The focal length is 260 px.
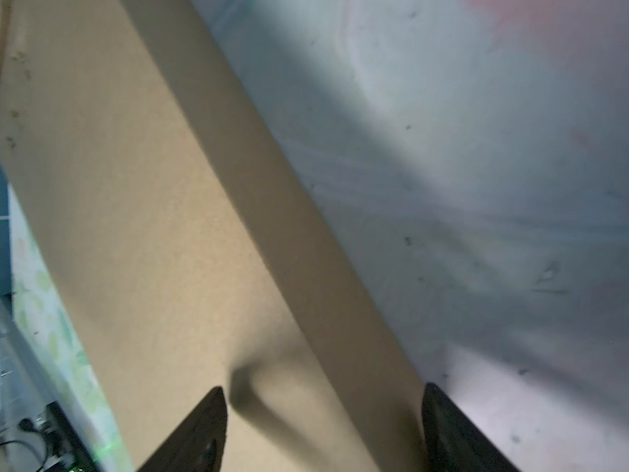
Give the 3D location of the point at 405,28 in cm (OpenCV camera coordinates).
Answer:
(3.5, -7.4, 10.4)

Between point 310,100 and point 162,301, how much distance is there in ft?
0.350

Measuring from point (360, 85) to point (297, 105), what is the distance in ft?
0.105

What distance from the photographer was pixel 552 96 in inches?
3.35

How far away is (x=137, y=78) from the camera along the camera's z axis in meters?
0.105

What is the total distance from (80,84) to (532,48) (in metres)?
0.180

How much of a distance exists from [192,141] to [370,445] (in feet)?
0.352

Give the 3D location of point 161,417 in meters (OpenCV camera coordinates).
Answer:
(-0.073, 0.081, 0.125)

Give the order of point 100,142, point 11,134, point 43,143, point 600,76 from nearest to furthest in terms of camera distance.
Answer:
point 600,76
point 100,142
point 43,143
point 11,134

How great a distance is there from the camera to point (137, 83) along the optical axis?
10.5 centimetres

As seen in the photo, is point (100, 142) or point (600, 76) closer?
point (600, 76)

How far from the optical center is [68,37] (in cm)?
12.7

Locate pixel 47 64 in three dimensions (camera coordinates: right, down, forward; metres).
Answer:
(-0.134, -0.081, 0.140)

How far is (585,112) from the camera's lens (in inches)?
3.21

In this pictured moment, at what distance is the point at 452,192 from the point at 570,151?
0.035m

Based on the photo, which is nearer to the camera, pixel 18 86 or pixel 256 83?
pixel 256 83

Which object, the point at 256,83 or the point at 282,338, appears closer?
the point at 282,338

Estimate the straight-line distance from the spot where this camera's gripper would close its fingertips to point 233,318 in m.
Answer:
0.040

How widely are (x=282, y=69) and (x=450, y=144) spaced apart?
3.36 inches

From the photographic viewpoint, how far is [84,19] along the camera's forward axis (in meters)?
0.118

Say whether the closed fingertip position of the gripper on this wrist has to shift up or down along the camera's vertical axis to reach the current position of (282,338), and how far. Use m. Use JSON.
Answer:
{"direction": "up", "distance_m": 0.023}

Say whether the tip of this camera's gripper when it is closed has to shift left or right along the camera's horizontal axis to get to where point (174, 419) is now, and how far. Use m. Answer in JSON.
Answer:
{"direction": "left", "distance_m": 0.065}

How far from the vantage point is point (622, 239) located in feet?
0.263

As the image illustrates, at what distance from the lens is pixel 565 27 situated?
82mm

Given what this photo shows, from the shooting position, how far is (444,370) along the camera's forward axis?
0.359ft

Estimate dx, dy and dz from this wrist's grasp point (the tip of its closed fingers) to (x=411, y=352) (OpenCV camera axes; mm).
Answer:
(42, -6, 23)

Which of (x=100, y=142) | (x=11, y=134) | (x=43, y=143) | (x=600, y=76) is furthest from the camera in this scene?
(x=11, y=134)
